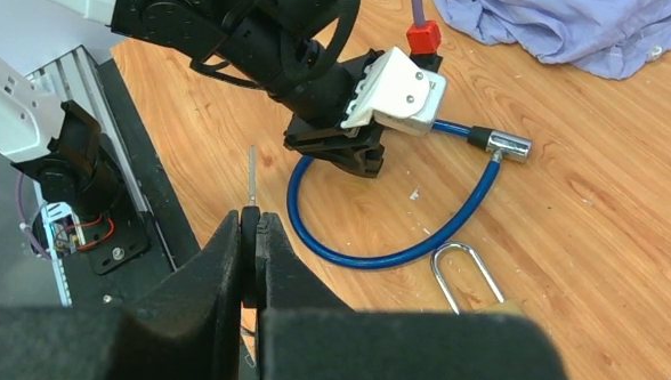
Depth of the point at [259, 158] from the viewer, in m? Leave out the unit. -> 0.584
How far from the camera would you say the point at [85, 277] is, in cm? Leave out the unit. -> 53.5
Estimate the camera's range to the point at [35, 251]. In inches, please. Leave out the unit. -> 22.2
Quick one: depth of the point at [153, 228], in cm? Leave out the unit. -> 56.0
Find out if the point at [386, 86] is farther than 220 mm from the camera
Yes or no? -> Yes
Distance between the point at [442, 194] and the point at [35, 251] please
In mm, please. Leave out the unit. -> 482
